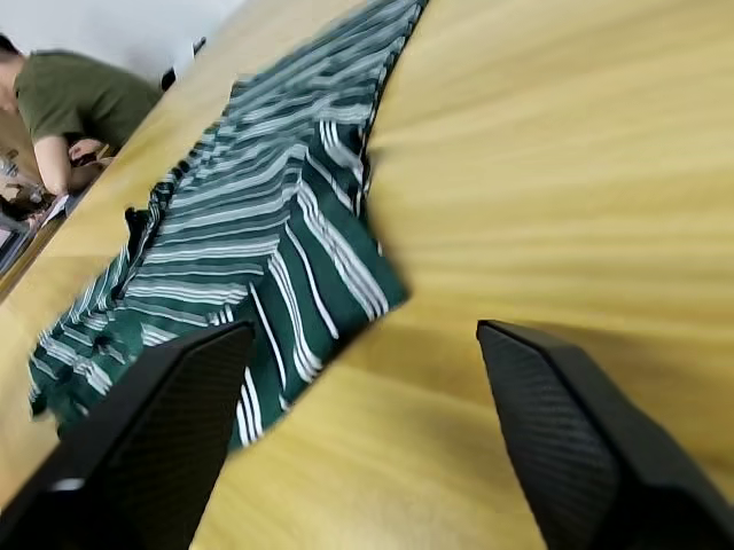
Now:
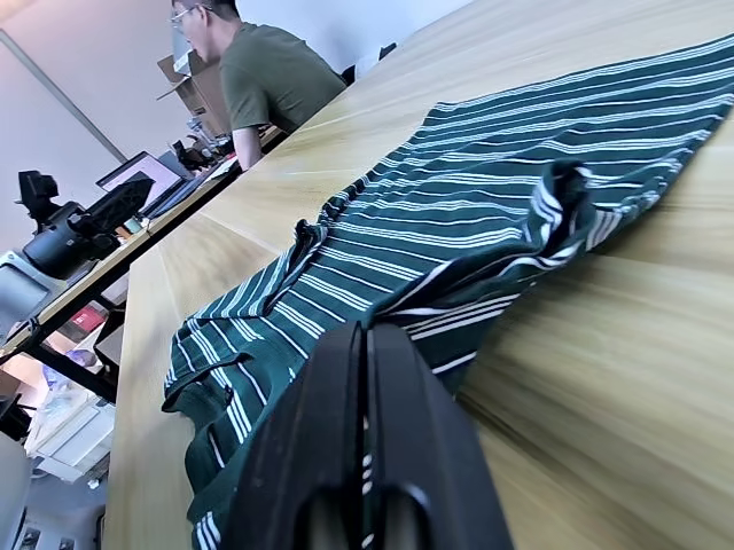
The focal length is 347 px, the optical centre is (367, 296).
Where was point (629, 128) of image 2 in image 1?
[361, 51]
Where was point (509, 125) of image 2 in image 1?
[291, 76]
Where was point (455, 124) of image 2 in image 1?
[254, 89]
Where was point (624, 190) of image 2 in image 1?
[358, 94]
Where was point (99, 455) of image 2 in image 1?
out of view
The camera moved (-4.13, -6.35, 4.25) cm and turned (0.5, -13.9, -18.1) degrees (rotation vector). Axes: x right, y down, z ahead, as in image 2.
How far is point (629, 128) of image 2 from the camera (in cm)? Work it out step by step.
Same point in image 1: (361, 51)
Lens distortion: small
With the camera's turn undone = (361, 51) rotated by (-0.5, 13.9, 18.1) degrees = (526, 67)
Shift in x = 526 − 629 = -103 px
Pixels from centre = 526 − 367 = 159 px
Depth = (focal length × move right − pixels from centre × move ahead) / shift = (347 × (-4.13) − 159 × 4.25) / (-103) = (-1433.11 − 675.75) / (-103) = -2108.86 / (-103) = 20.5 cm
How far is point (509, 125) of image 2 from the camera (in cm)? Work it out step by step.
Same point in image 1: (291, 76)
Lens distortion: small
With the camera's turn undone = (291, 76) rotated by (-0.5, 13.9, 18.1) degrees = (446, 81)
Shift in x = 446 − 509 = -63 px
Pixels from centre = 446 − 367 = 79 px
Depth = (focal length × move right − pixels from centre × move ahead) / shift = (347 × (-4.13) − 79 × 4.25) / (-63) = (-1433.11 − 335.75) / (-63) = -1768.86 / (-63) = 28.1 cm
